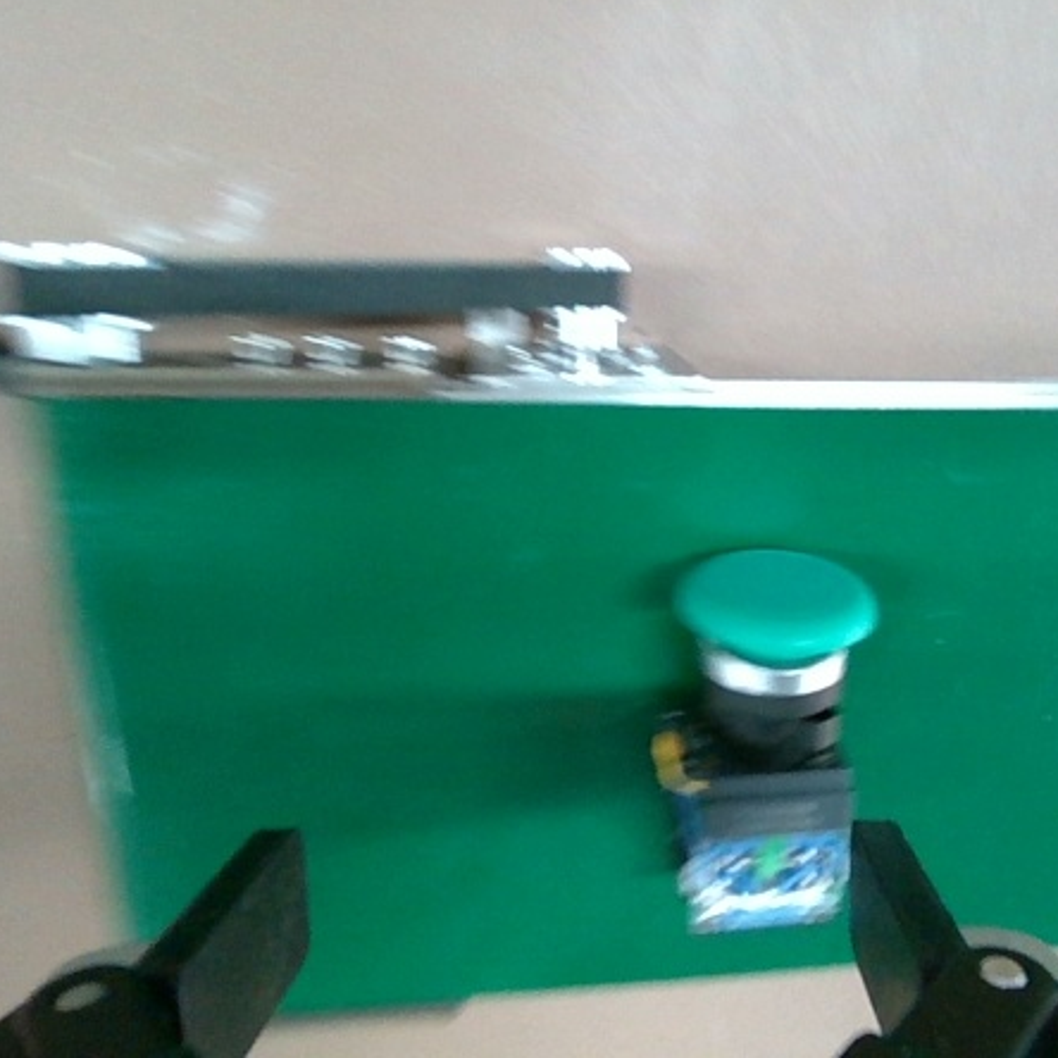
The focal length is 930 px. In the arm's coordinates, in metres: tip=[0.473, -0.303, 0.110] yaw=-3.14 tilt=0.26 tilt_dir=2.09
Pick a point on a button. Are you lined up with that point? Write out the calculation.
Button: pixel (766, 723)
Where the gripper would land: (569, 716)
Offset right in the image ≈ 0.040 m
Offset up in the image ≈ 0.005 m
Image right, in the arm's axes = (cos(yaw), sin(yaw)) = (cos(-3.14), sin(-3.14)) = (-1.000, -0.002)
Image up, in the arm's axes = (-sin(yaw), cos(yaw)) = (0.002, -1.000)
Move = offset right * image right + offset up * image up = 0.040 * (-1.000, -0.002) + 0.005 * (0.002, -1.000) = (-0.040, -0.005) m
Target = tip + move = (0.473, -0.303) + (-0.040, -0.005) = (0.433, -0.308) m
Distance to move = sqrt((-0.040)^2 + (-0.005)^2) = 0.040 m
Lined up (within 0.02 m)? 0.040 >= 0.02, so no
